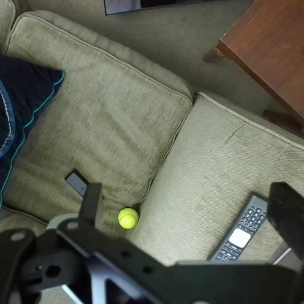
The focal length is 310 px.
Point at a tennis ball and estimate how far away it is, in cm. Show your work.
Position in the image: (128, 218)
Edge pixels: (117, 218), (139, 218)
Size in pixels = 139 - 117 = 22 px
Actual size ≈ 4.3 cm
Distance = focal length · actual size / size in pixels = 310 · 4.3 / 22 = 60.6 cm
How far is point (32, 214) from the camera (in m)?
0.67
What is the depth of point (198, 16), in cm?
80.0
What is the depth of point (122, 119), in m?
0.60
